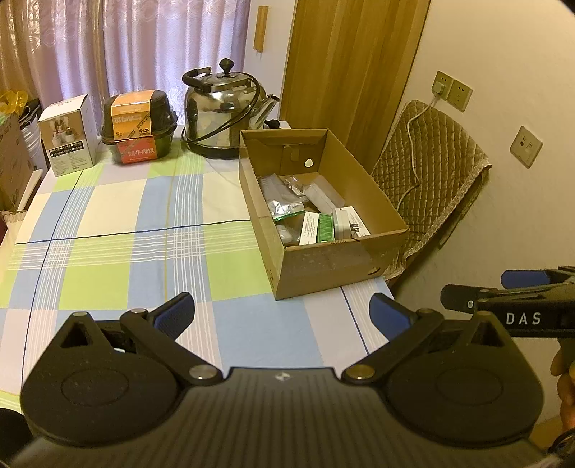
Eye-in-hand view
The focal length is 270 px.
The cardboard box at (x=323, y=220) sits 49.0 cm from the camera.
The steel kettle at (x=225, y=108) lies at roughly 59.3 cm from the camera.
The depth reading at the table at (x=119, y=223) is 49.0 cm.
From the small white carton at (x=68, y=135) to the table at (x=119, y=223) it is 31.2 cm.
